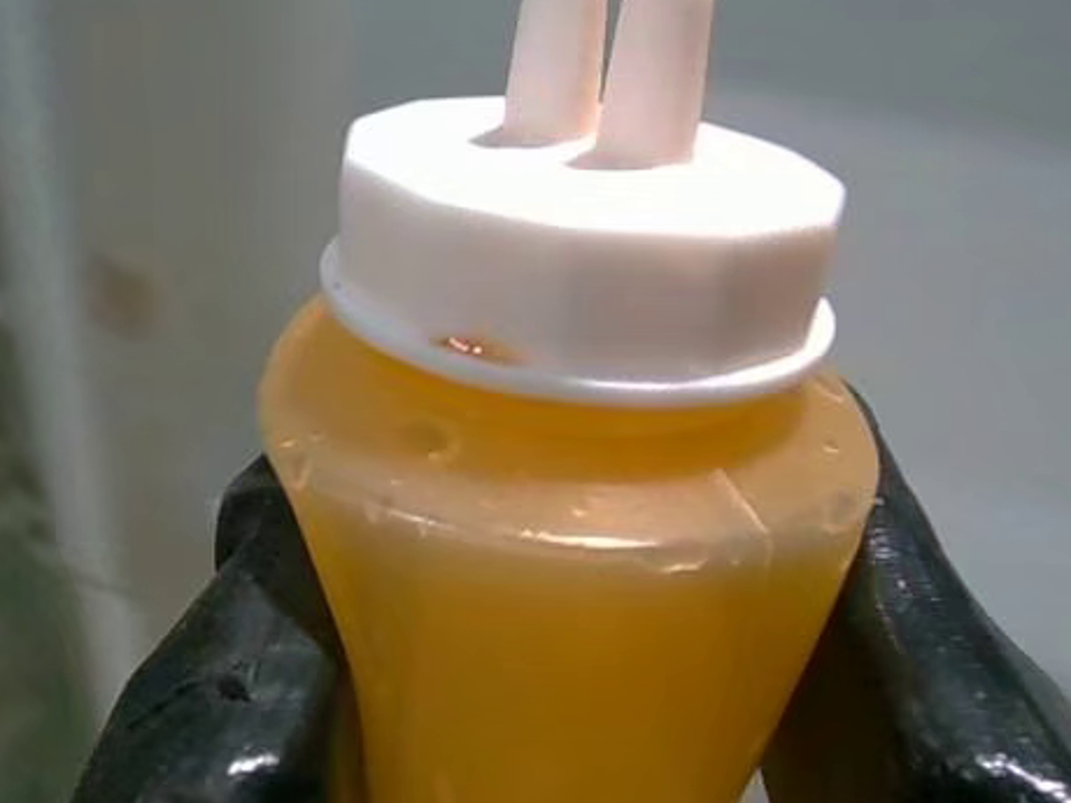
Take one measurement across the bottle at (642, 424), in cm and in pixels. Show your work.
True size: about 4.3 cm
Edges: (277, 470), (850, 399)
Apparent size = sqrt((850 - 277)^2 + (470 - 399)^2) = 577 px
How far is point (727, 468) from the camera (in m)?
0.060
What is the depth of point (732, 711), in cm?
6.4
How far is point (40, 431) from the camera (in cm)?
43.9
